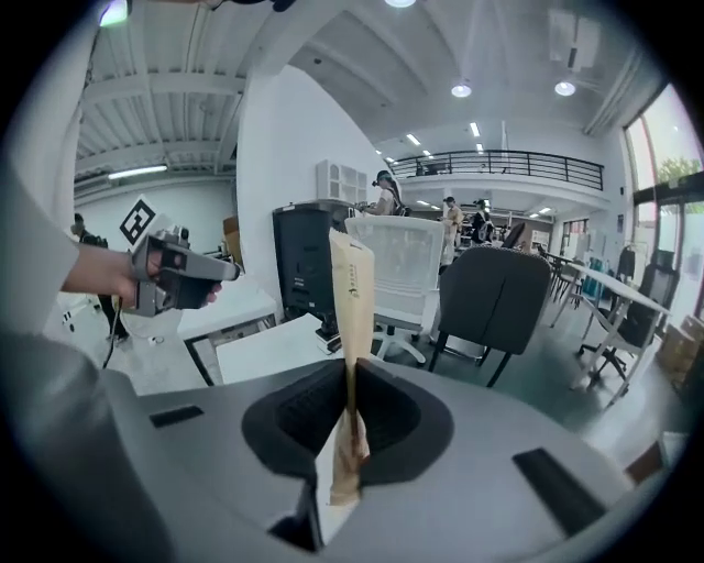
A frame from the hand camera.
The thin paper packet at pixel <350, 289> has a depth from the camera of 12 cm.
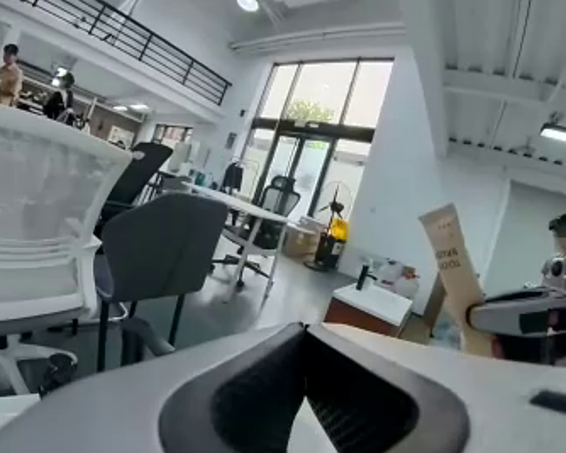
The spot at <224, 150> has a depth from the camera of 588 cm.
